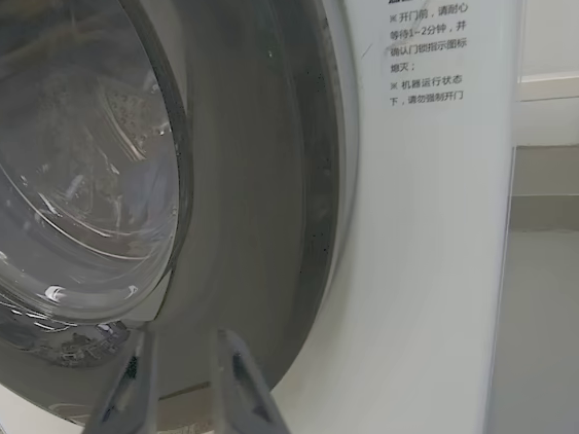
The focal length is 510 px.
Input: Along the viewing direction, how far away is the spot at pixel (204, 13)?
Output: Approximately 8.0 in
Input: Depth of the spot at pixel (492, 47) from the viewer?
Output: Approximately 8.4 in
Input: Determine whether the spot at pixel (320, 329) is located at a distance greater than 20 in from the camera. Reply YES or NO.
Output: NO
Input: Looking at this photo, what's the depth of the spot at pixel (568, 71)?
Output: Approximately 39.4 in
